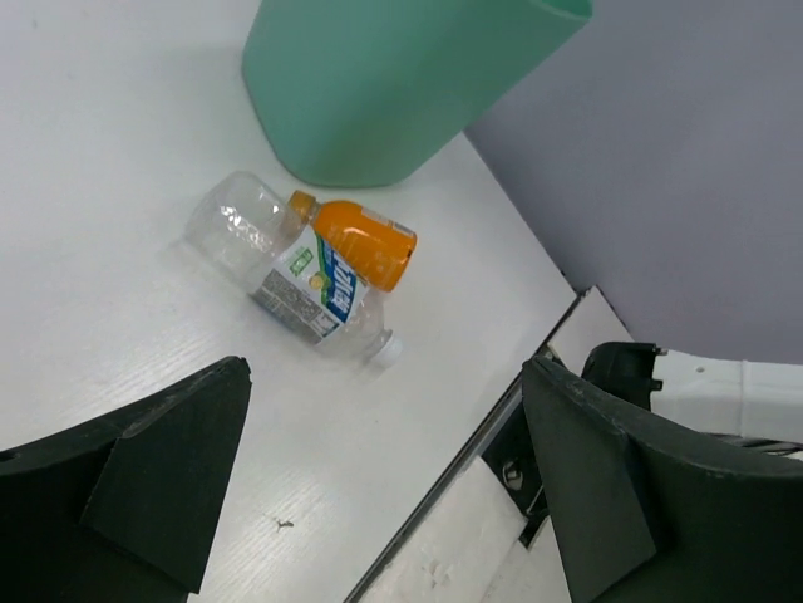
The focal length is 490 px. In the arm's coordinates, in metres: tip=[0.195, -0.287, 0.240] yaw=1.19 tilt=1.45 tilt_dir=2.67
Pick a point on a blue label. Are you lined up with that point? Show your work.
Blue label: at (339, 292)
Spot straight below the gripper: (179, 485)
Offset right in the image ≈ 0.071 m
Offset up in the image ≈ 0.142 m
Image right, in the arm's axes = (cos(yaw), sin(yaw)) = (cos(1.19), sin(1.19)) = (0.372, 0.928)
Image up, in the arm's axes = (-sin(yaw), cos(yaw)) = (-0.928, 0.372)
Move = offset right * image right + offset up * image up = 0.071 * (0.372, 0.928) + 0.142 * (-0.928, 0.372) = (-0.105, 0.119) m
New position = tip + move = (0.195, -0.287) + (-0.105, 0.119) = (0.090, -0.168) m
Distance to move = sqrt((-0.105)^2 + 0.119^2) = 0.159 m
Lined up (within 0.02 m)? 0.159 >= 0.02, so no
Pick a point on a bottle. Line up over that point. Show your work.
Bottle: at (241, 226)
Spot straight below the gripper: (179, 485)
Offset right in the image ≈ -0.009 m (as if seen from straight overhead; perspective puts the point's pixel right of the landing spot)
Offset up in the image ≈ 0.172 m
Image right, in the arm's axes = (cos(yaw), sin(yaw)) = (cos(1.19), sin(1.19)) = (0.372, 0.928)
Image up, in the arm's axes = (-sin(yaw), cos(yaw)) = (-0.928, 0.372)
Move = offset right * image right + offset up * image up = -0.009 * (0.372, 0.928) + 0.172 * (-0.928, 0.372) = (-0.163, 0.056) m
New position = tip + move = (0.195, -0.287) + (-0.163, 0.056) = (0.032, -0.231) m
Distance to move = sqrt((-0.163)^2 + 0.056^2) = 0.172 m
Already lined up (within 0.02 m)? 0.172 >= 0.02, so no
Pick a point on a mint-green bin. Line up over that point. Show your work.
Mint-green bin: at (364, 87)
Spot straight below the gripper: (179, 485)
Offset right in the image ≈ 0.043 m
Offset up in the image ≈ 0.285 m
Image right, in the arm's axes = (cos(yaw), sin(yaw)) = (cos(1.19), sin(1.19)) = (0.372, 0.928)
Image up, in the arm's axes = (-sin(yaw), cos(yaw)) = (-0.928, 0.372)
Move = offset right * image right + offset up * image up = 0.043 * (0.372, 0.928) + 0.285 * (-0.928, 0.372) = (-0.248, 0.146) m
New position = tip + move = (0.195, -0.287) + (-0.248, 0.146) = (-0.053, -0.141) m
Distance to move = sqrt((-0.248)^2 + 0.146^2) = 0.288 m
Already lined up (within 0.02 m)? 0.288 >= 0.02, so no
